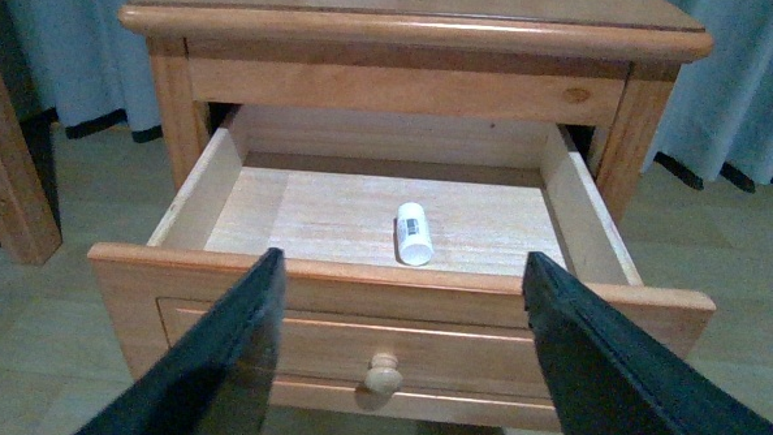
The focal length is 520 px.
Operator: Robot hand: nearer to the medicine bottle at x=414, y=232 or to the drawer at x=331, y=278?
Robot: the drawer
